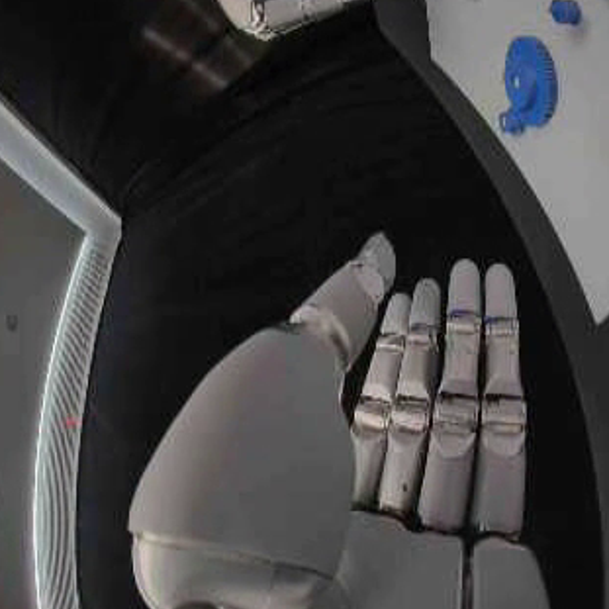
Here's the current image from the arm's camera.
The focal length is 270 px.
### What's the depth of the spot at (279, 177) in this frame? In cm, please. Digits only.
97.1

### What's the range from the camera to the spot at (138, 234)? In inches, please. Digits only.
54.0

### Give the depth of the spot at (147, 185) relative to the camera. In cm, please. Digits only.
142.1

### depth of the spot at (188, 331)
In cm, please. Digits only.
91.8

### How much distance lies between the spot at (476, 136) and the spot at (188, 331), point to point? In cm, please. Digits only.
93.9

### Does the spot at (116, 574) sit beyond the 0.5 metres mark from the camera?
yes

